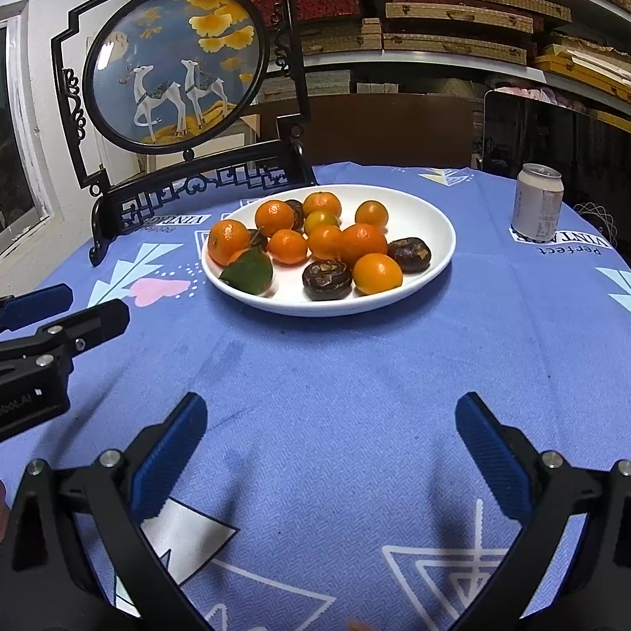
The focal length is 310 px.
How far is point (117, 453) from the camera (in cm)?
6.4
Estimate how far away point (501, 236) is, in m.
0.336
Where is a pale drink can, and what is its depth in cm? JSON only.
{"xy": [539, 186], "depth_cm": 27.8}
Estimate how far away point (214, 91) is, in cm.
35.7
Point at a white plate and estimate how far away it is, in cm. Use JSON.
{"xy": [411, 218], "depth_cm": 34.2}
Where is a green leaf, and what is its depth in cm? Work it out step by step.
Pixel: (250, 274)
Endpoints: (237, 259), (263, 291)
Size in the image = √((263 − 237)² + (291 − 259)²) = 41 px
True size ≈ 3.4 cm
Depth = focal length × true size ÷ size in the image = 310 × 3.4 ÷ 41 = 25.7 cm
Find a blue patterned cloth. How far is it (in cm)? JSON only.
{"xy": [331, 495], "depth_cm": 14.1}
